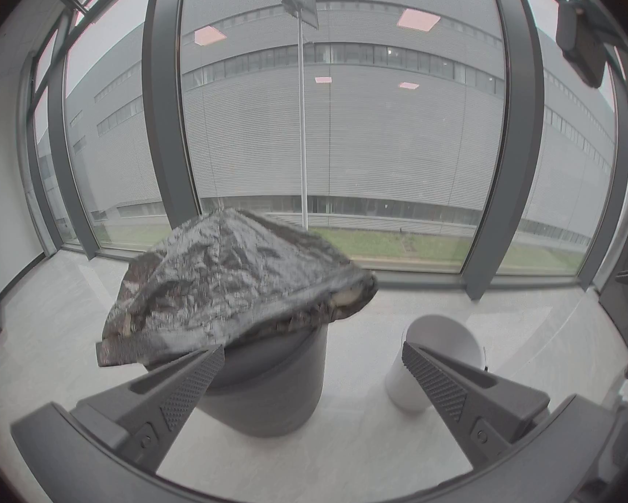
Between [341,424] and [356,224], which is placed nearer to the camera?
[341,424]

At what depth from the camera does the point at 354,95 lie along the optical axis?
0.56 metres

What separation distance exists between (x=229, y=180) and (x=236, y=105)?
326 millimetres

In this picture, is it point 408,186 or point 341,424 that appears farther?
point 408,186

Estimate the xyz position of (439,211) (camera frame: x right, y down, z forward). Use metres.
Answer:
(0.560, -0.176, 0.749)

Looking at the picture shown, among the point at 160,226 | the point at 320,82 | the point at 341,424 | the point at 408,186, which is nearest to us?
the point at 341,424

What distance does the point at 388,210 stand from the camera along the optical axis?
78.3cm

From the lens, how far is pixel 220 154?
28.34 inches

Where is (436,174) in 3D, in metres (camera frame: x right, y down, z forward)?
(0.505, -0.317, 0.670)

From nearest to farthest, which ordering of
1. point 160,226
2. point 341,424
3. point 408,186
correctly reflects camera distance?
1. point 341,424
2. point 408,186
3. point 160,226

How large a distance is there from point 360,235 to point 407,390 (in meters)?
0.64

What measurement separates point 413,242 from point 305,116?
2.362 feet

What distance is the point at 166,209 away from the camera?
0.71 m

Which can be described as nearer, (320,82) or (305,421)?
(305,421)

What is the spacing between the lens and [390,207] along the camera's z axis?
774 millimetres

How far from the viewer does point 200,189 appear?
0.81 m

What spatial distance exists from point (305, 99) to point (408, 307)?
0.95 m

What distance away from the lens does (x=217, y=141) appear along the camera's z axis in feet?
2.26

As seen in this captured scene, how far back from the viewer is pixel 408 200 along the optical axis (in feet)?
2.45

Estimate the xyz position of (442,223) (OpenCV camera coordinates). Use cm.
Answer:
(59.3, -13.0, 77.3)

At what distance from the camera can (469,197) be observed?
2.271 ft

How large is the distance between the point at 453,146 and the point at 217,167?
1.01 m

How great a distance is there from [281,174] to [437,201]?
68.2 cm
